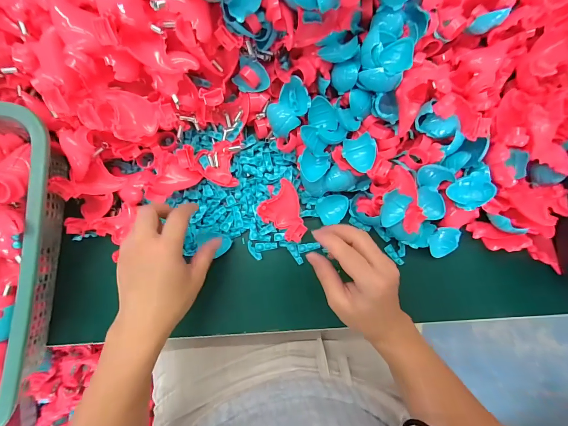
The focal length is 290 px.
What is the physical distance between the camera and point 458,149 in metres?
0.351

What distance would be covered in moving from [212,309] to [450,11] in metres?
0.473

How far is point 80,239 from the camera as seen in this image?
390 millimetres

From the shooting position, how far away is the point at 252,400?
0.353 m

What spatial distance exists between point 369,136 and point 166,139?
0.256m

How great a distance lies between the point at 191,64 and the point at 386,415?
476 millimetres

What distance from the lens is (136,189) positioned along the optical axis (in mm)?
366

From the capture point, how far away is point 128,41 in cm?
30.3

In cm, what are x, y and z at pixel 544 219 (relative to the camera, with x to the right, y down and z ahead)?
(29.3, 0.7, 33.0)

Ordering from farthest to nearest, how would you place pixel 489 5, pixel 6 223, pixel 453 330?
pixel 453 330, pixel 489 5, pixel 6 223

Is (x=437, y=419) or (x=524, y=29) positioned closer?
(x=437, y=419)

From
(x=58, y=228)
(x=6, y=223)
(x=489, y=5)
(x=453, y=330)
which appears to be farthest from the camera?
(x=453, y=330)

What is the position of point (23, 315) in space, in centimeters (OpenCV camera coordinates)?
(-26.8, 10.5, 30.0)

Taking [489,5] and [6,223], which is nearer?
[6,223]

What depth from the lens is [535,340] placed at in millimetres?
1085

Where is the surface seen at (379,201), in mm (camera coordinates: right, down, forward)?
(110, -13, 336)

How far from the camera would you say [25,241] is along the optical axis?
30.3cm

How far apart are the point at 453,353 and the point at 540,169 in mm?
876

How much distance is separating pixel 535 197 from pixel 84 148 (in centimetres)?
53.4

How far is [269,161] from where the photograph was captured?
396 millimetres

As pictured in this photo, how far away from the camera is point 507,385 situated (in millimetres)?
1042

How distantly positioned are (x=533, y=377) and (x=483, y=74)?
124.9 cm

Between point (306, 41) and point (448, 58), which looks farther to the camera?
point (448, 58)
